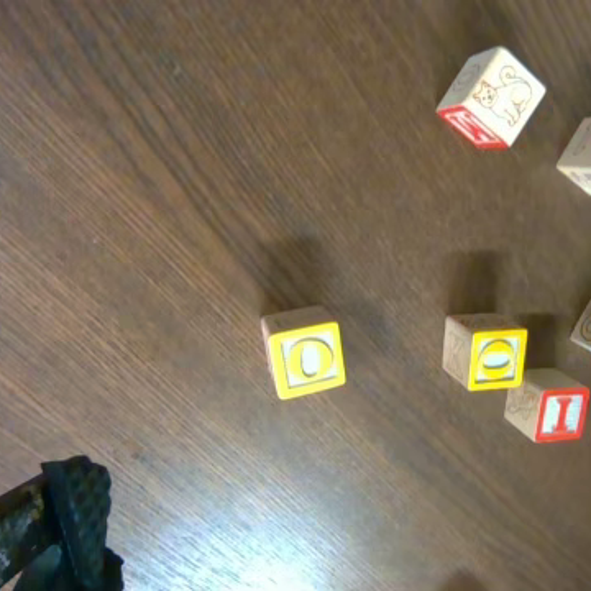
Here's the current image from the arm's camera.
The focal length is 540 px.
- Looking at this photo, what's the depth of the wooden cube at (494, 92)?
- Maybe 22.8 centimeters.
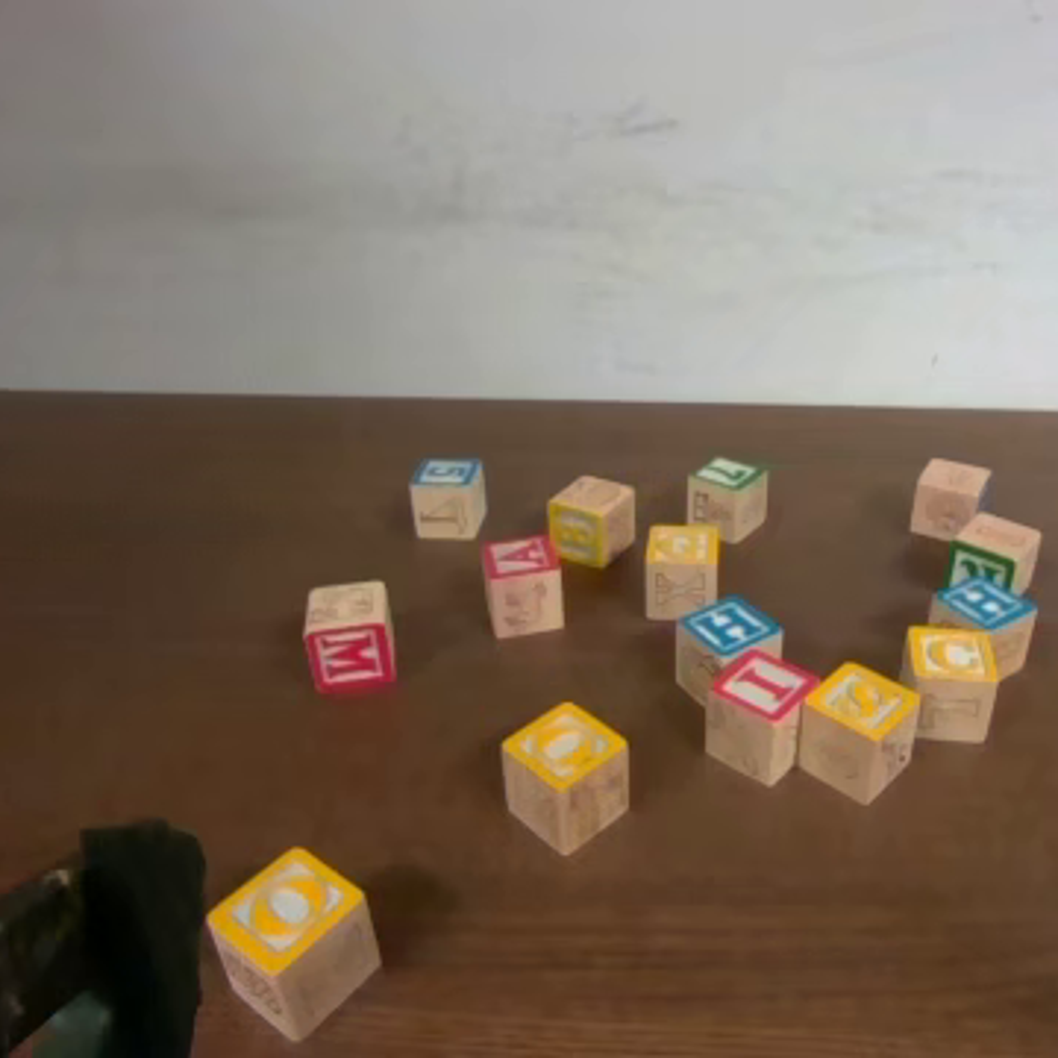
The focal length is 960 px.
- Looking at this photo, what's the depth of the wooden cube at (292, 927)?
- Maybe 25.0 centimeters.
